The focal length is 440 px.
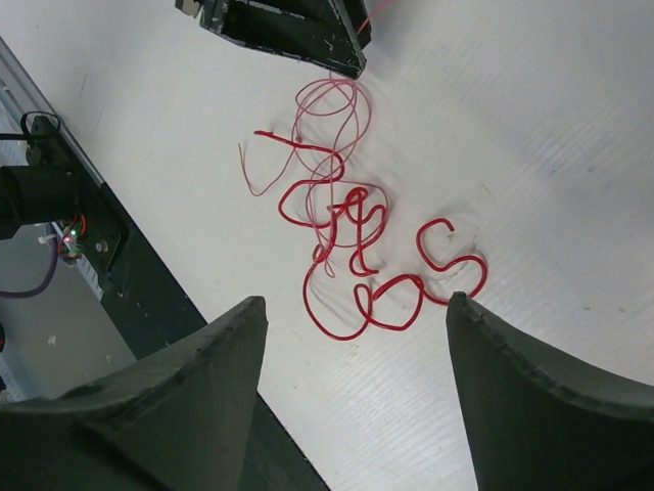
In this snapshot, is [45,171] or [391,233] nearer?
[391,233]

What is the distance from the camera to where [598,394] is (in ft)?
0.206

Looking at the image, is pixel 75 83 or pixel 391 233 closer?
pixel 391 233

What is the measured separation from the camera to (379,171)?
291mm

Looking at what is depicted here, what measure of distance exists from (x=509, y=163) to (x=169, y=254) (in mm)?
330

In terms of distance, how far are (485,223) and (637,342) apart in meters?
0.101

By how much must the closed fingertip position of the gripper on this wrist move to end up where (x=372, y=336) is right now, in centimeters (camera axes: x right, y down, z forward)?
(2.3, 4.6, 16.8)

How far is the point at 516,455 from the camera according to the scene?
0.082 m

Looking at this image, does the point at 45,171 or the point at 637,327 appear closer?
the point at 637,327

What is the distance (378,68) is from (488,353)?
0.747ft

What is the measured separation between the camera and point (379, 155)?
289 mm

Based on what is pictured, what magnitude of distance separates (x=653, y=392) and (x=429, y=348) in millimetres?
232

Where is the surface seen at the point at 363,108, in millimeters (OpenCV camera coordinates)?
(24, -90, 290)

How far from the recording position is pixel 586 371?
7.8cm

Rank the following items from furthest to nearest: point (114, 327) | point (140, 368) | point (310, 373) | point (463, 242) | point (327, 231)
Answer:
point (114, 327) → point (310, 373) → point (327, 231) → point (463, 242) → point (140, 368)

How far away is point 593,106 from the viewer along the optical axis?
0.213 metres

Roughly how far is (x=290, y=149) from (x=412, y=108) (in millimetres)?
101

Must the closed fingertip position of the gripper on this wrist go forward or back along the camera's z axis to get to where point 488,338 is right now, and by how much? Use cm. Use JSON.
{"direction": "back", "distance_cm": 5.0}

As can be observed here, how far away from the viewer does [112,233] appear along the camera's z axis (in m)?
0.485

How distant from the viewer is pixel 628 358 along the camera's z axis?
0.725 ft

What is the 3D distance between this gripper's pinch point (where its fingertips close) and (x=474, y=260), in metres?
0.135

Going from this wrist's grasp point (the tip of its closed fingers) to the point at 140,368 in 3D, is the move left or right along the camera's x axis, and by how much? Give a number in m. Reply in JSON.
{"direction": "left", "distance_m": 0.047}

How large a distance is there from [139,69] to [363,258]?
284mm

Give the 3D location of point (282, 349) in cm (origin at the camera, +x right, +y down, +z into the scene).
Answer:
(-3.6, 8.7, 37.3)

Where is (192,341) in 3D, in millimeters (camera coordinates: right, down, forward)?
(-31, 22, 104)

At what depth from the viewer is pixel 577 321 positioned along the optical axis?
0.766ft

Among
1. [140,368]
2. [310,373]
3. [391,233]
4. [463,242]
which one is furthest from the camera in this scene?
[310,373]
